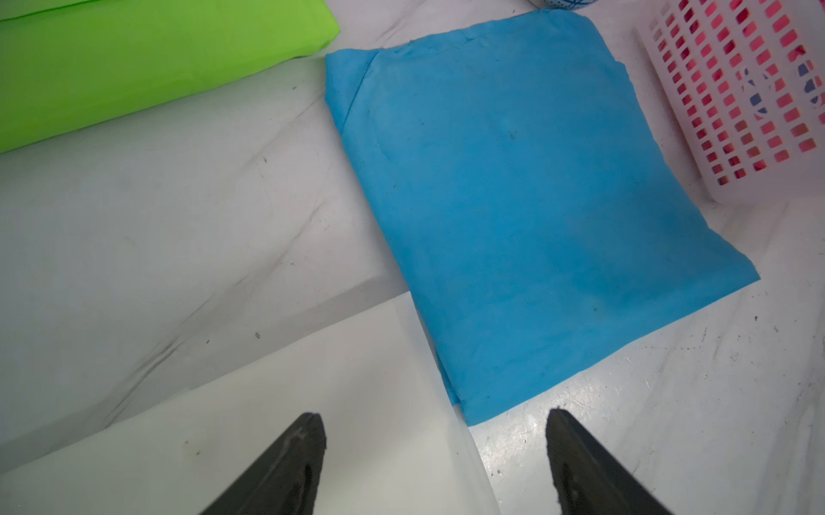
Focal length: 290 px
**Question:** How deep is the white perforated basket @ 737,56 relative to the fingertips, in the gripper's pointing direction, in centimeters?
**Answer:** Around 18.0 centimeters to go.

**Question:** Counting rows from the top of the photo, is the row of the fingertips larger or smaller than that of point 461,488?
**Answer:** The row number is smaller for the fingertips.

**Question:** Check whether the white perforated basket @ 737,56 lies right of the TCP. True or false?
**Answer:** true

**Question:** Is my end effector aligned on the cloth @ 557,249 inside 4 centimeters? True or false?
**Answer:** false

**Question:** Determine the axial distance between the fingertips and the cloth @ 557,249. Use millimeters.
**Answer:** 107 millimeters more.

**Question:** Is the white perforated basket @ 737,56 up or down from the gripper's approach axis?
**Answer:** Shift up.

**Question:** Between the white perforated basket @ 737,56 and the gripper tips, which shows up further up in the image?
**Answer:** In the image, the white perforated basket @ 737,56 appears further up.

